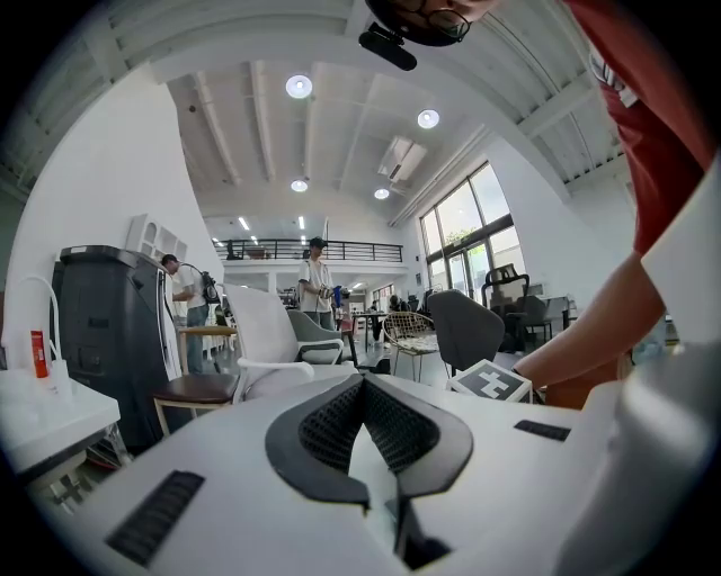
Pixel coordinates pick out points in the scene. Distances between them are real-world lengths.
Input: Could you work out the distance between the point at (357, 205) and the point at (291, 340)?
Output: Just about 6.119 m.
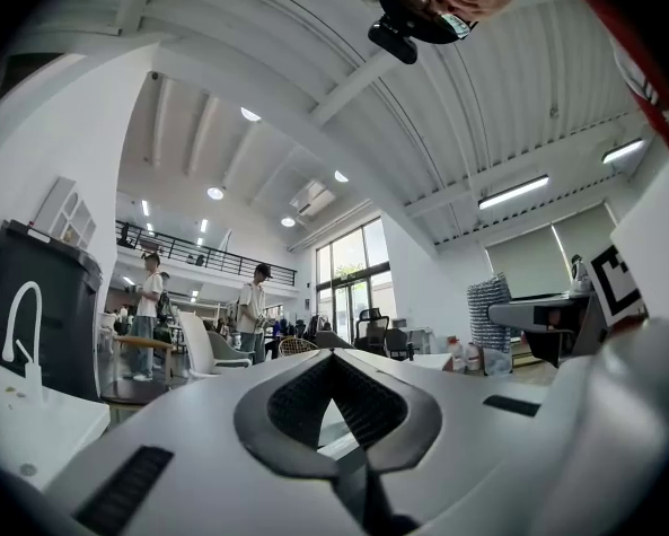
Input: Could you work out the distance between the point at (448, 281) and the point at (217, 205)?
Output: Just about 7.343 m.
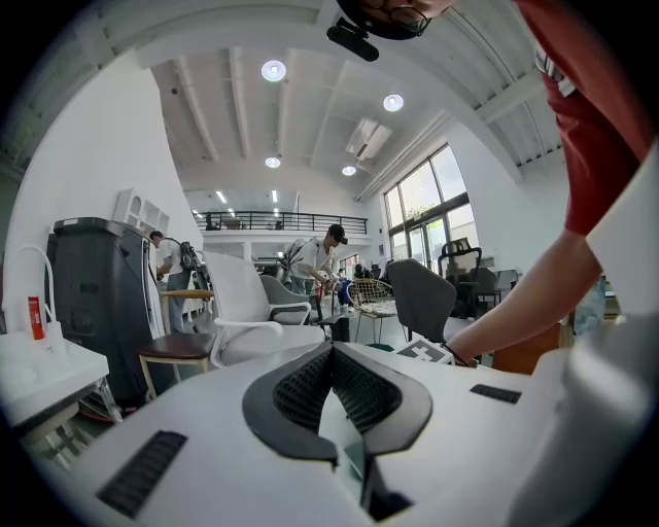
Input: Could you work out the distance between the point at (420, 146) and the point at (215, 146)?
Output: Just about 6.974 m.
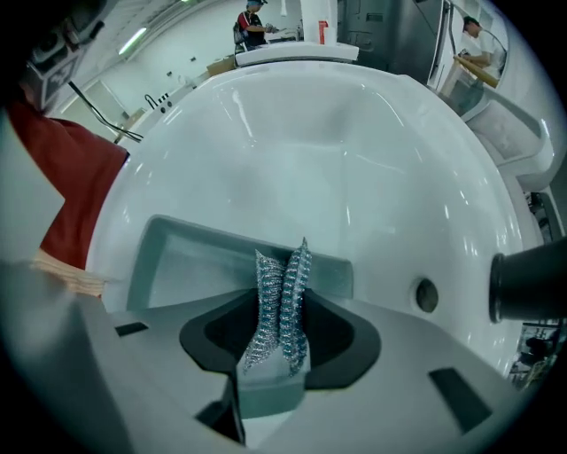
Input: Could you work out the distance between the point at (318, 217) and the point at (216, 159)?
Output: Just about 0.158 m.
